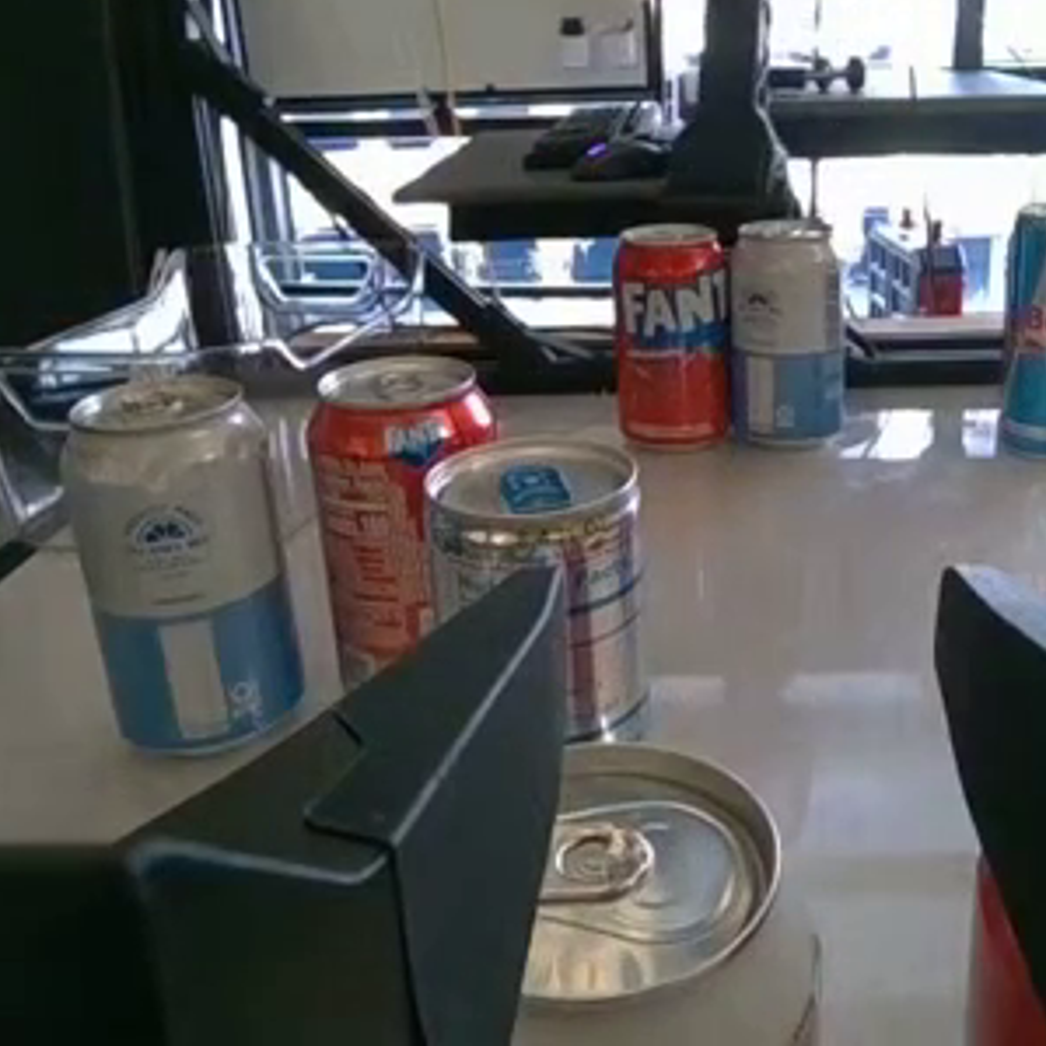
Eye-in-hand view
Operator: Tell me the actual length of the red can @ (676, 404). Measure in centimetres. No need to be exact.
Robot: Best guess, 13 cm.
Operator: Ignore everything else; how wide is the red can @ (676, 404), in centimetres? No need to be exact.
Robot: 6 cm wide.
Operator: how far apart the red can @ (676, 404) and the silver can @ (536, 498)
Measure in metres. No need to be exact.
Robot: Best guess: 0.38 m.
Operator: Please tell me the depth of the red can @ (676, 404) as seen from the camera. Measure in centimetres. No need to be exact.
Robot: 65 cm.
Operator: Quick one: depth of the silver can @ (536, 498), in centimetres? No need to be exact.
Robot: It's roughly 27 cm from the lens.
